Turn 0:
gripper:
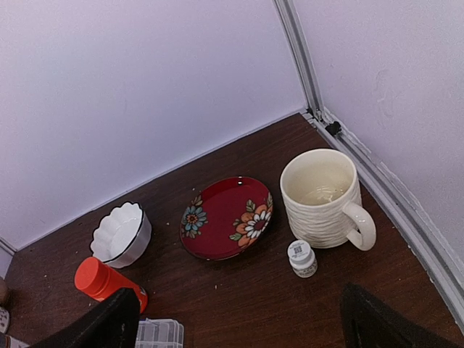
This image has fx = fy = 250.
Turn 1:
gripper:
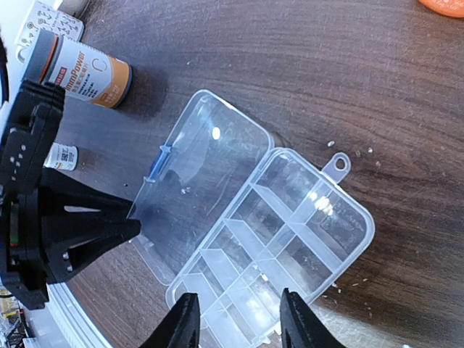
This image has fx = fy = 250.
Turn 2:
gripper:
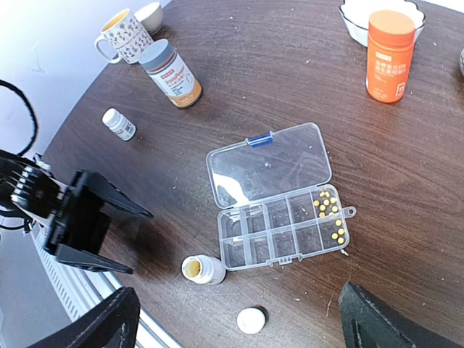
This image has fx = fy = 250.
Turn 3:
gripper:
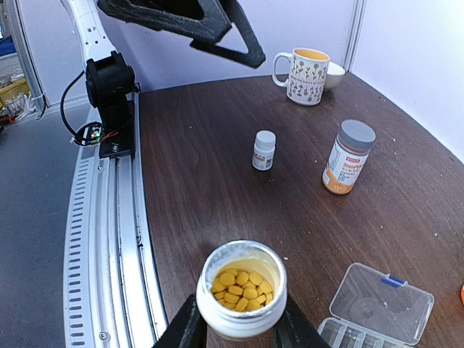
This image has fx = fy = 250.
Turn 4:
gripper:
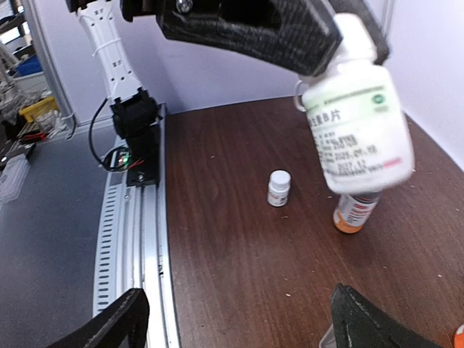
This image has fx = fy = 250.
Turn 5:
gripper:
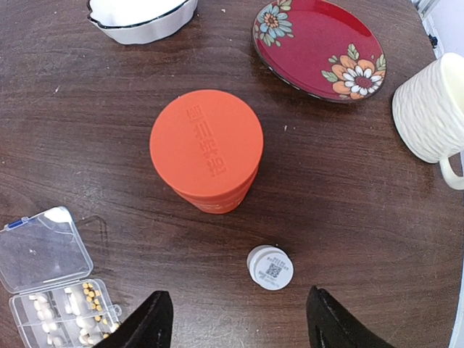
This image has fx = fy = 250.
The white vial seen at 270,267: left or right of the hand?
Horizontally, the white vial seen at 270,267 is offset from the gripper to the right.
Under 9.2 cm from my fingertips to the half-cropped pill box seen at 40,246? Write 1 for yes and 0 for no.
0
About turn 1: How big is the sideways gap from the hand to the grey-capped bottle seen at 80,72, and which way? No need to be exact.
The left-right offset of the grey-capped bottle seen at 80,72 with respect to the end effector is 14 cm left.
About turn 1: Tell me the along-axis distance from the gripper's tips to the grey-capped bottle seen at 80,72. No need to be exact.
The approach-axis offset between the TCP and the grey-capped bottle seen at 80,72 is 13 cm.
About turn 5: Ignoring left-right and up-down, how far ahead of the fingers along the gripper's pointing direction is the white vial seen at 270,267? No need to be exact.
The along-axis distance from the fingertips to the white vial seen at 270,267 works out to 5 cm.
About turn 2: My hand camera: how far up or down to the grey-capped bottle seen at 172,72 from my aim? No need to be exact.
On the wrist cam picture, the grey-capped bottle seen at 172,72 is away from where the fingers aim, vertically, by 9 cm up.
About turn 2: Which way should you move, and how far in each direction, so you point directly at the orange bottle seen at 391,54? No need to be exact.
The alignment correction needed for the orange bottle seen at 391,54 in the gripper frame is 16 cm right and 12 cm up.
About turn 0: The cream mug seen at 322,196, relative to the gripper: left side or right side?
To grasp the cream mug seen at 322,196, the jaws have to slide right.
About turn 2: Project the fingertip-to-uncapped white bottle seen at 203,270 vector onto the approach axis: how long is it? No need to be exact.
The fingertips would come level with the uncapped white bottle seen at 203,270 after a forward move of 10 cm.
